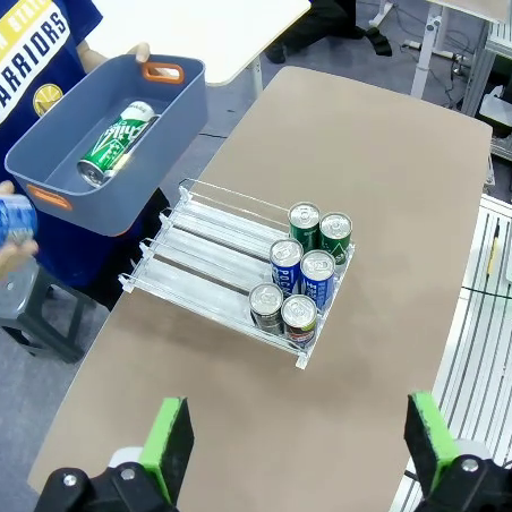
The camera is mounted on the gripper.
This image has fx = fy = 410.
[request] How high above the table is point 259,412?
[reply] approximately 0.0 in
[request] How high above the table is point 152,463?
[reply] approximately 22.2 in
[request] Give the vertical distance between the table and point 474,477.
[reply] approximately 22.3 in
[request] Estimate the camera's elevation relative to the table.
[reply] approximately 26.6 in
